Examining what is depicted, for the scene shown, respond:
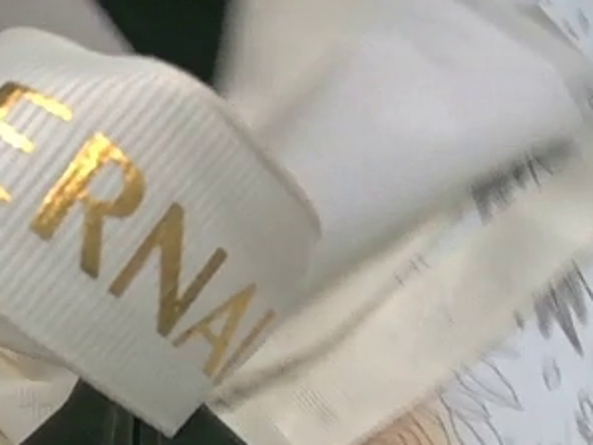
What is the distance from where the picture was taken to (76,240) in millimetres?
72

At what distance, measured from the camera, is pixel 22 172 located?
2.70 inches

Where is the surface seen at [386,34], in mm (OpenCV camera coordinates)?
(20, -43, 205)

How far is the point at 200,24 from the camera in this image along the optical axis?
156mm

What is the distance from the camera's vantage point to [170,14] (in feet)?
0.503

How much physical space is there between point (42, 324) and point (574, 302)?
6.47 inches

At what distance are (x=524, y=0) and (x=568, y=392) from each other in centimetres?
11.0

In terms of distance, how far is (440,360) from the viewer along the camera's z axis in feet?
0.678

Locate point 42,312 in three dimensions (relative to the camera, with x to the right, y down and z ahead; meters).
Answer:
(-0.022, 0.008, 0.071)

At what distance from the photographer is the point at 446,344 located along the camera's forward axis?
8.22 inches

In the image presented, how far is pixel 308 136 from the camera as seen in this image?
18.9 centimetres

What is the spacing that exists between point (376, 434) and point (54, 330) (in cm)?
13.9

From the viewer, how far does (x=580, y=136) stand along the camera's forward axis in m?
0.232

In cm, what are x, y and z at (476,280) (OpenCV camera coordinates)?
(4.2, 1.4, 21.6)

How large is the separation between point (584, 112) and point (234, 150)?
0.171 m

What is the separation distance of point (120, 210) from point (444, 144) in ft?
0.459

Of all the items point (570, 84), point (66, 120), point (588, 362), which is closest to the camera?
point (66, 120)

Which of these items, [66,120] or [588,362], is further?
[588,362]

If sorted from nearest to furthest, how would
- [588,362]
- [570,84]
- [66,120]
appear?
[66,120]
[588,362]
[570,84]

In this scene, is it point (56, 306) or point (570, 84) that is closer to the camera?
point (56, 306)

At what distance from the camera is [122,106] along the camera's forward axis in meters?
0.073
